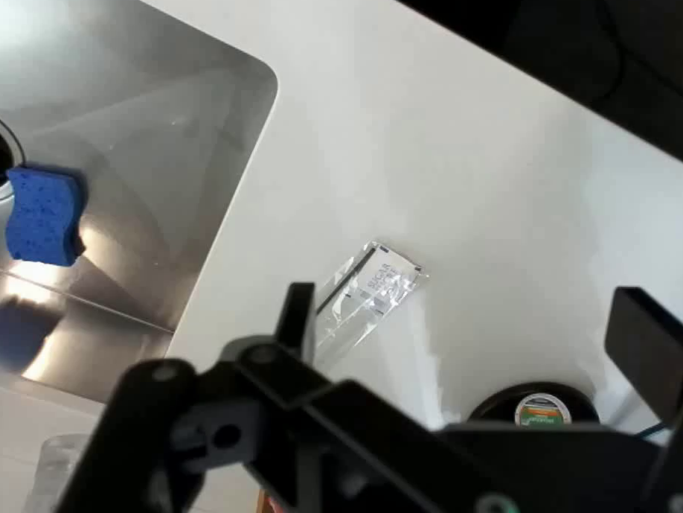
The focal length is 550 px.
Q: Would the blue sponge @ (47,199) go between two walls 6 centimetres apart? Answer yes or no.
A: no
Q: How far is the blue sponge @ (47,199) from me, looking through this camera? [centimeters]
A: around 61.2 centimetres
